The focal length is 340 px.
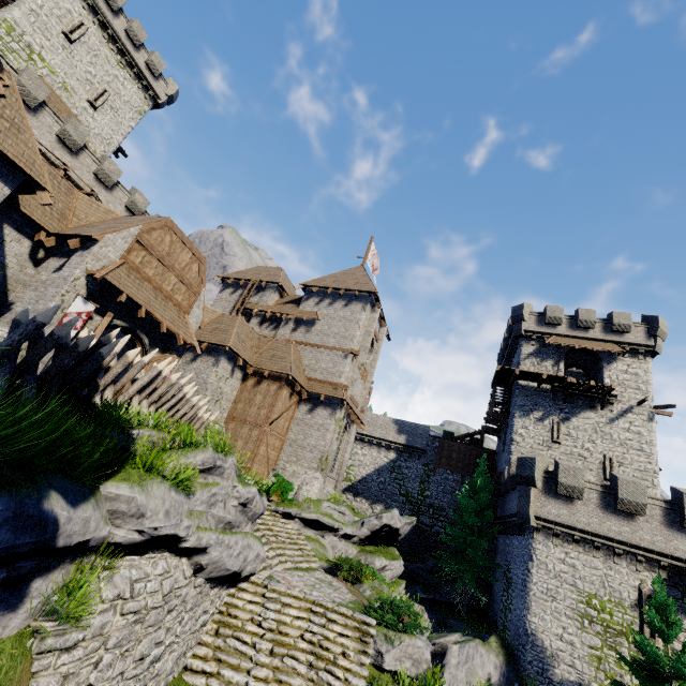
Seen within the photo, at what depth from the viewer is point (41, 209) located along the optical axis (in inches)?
550

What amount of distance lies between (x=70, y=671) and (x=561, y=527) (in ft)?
76.4

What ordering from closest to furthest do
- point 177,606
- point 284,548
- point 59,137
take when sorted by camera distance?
point 177,606
point 284,548
point 59,137

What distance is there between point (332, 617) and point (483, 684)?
1296 centimetres

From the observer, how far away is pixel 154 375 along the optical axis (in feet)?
32.6

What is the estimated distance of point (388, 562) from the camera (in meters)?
22.4

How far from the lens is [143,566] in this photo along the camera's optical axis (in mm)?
7336

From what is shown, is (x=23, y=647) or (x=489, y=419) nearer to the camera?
(x=23, y=647)

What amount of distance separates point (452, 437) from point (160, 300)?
31433mm

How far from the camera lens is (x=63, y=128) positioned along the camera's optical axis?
77.4ft

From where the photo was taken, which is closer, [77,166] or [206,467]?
[206,467]

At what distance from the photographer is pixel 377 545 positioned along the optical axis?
24875 millimetres

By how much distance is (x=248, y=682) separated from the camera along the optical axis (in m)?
9.18

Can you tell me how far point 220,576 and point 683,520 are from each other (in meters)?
23.9

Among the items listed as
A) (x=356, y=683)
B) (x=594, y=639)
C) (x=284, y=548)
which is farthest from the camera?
(x=594, y=639)

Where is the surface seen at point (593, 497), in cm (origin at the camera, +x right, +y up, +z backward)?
(1486, -919, -2036)

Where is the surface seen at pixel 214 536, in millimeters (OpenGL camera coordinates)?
(-3370, -5090, -9023)

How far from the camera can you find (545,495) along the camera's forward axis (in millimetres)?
21000

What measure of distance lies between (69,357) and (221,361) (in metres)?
14.1

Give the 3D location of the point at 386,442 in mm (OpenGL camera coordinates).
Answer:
(4805, -10975, -37969)

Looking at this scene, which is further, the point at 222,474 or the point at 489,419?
the point at 489,419

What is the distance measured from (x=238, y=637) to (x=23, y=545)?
353 inches

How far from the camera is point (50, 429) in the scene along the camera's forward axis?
16.3 feet
